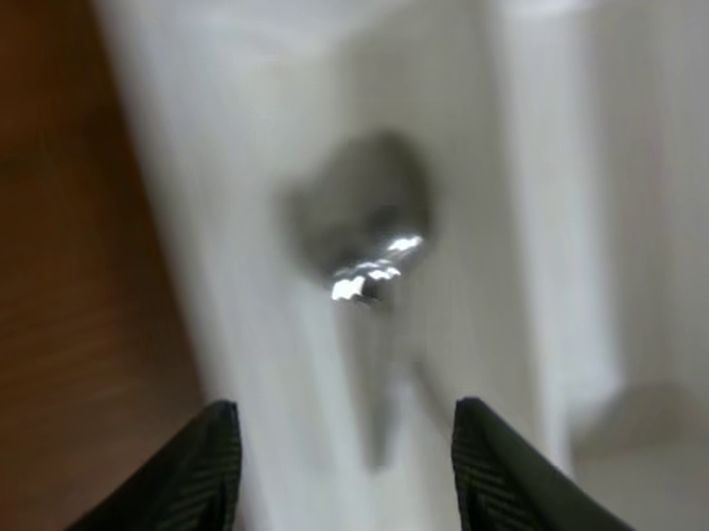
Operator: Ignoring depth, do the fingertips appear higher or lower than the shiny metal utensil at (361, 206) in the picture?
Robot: In the picture, the fingertips appear lower than the shiny metal utensil at (361, 206).
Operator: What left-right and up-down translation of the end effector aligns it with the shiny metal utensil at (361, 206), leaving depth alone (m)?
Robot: Just 0.004 metres right and 0.003 metres up.
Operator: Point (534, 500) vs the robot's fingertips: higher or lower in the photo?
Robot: Point (534, 500) is lower in the photo.
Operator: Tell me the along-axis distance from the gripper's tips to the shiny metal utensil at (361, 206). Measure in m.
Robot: About 0.096 metres, forward only.
